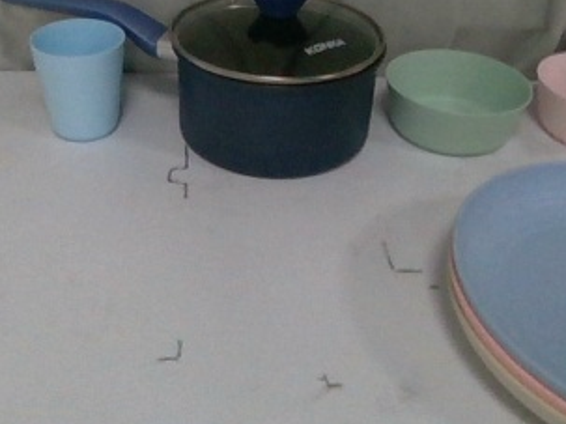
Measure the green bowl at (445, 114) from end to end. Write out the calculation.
Physical size ≈ 11.3 cm
Endpoints: (387, 101), (529, 101)
Apparent size = 529 - 387 = 142 px
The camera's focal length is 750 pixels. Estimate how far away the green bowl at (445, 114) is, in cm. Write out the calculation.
Distance from the camera = focal length · physical size / apparent size = 750 · 11.3 / 142 = 59.7 cm
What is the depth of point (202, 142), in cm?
59.2
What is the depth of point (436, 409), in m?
0.394
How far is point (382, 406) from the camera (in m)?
0.396
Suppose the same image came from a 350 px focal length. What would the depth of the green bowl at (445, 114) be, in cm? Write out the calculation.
Distance from the camera = focal length · physical size / apparent size = 350 · 11.3 / 142 = 27.9 cm
